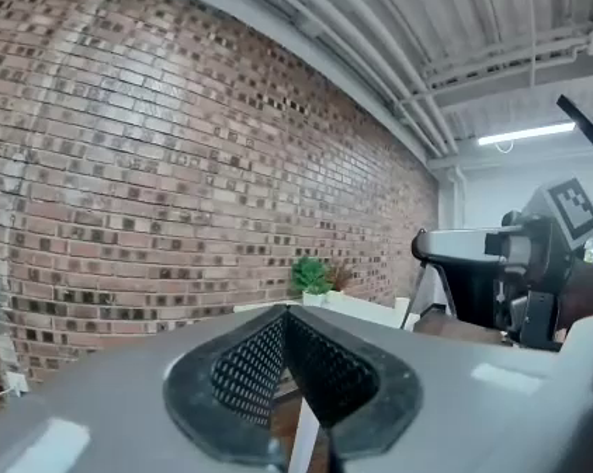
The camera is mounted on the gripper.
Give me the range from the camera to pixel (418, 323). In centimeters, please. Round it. 284 centimeters
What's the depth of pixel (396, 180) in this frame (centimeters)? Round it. 219 centimeters
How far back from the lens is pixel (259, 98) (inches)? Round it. 39 inches
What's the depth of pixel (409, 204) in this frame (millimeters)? 2451 millimeters
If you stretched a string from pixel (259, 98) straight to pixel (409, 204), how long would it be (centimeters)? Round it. 220 centimeters
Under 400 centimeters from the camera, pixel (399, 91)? Yes
